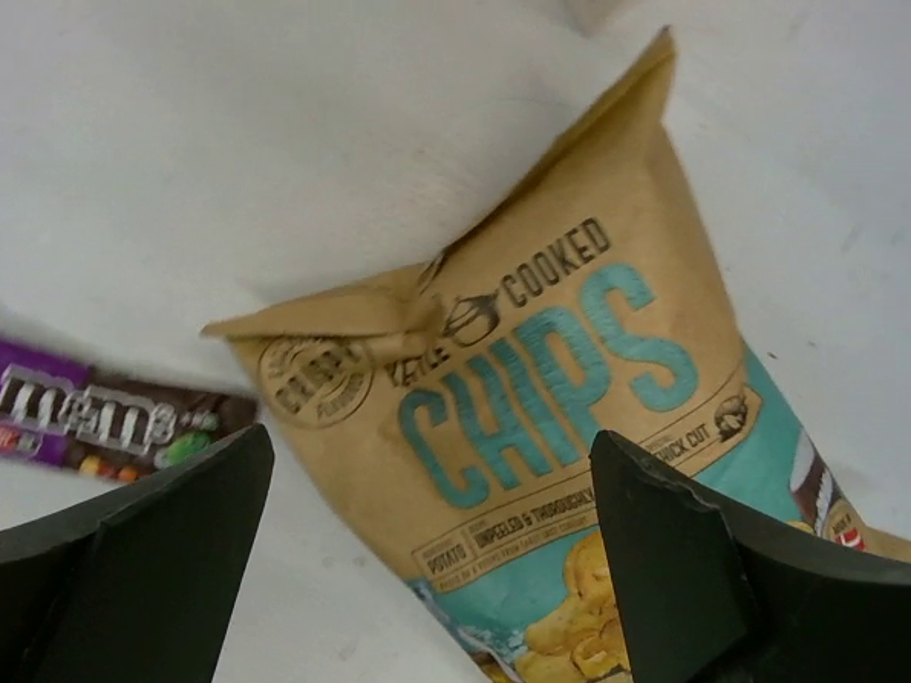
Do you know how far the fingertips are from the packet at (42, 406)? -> Roughly 19.9 centimetres.
